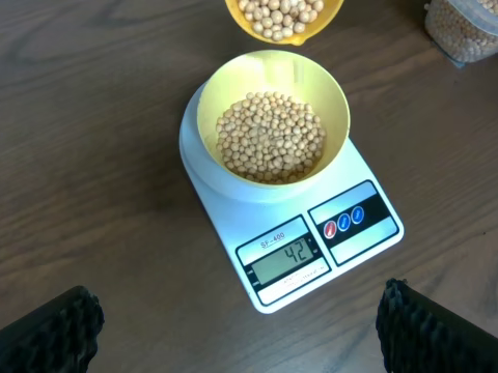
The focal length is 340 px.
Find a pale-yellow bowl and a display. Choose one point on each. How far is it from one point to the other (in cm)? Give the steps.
Pale-yellow bowl: at (266, 70), depth ≈ 29.3 cm
Display: at (294, 254), depth ≈ 29.2 cm
Offset across the image ≈ 16.1 cm
Depth offset = 29.3 - 29.2 = 0.1 cm
Total distance = √(offset across the image² + depth offset²) = √(16.1² + 0.1²) = 16.1 cm
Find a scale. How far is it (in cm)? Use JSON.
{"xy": [298, 233], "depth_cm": 29.6}
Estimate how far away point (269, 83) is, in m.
0.305
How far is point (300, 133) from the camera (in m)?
0.294
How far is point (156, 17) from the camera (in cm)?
39.8
